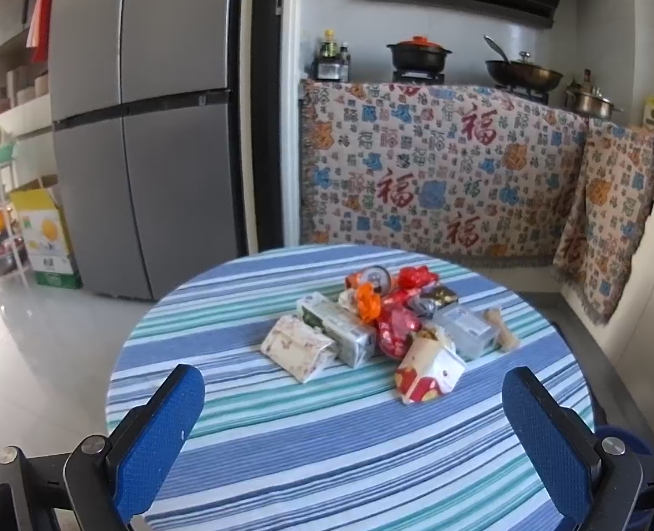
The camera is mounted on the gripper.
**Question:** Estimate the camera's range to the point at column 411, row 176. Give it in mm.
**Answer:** Depth: 1012mm.

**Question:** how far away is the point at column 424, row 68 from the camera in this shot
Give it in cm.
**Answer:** Depth: 112.0cm.

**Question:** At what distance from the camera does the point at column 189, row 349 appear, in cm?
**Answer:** Around 45.9cm.

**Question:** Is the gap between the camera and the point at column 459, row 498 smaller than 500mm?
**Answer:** yes

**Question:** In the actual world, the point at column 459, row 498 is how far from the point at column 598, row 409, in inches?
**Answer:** About 35.7in.

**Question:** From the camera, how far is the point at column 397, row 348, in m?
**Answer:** I'd estimate 0.419m.

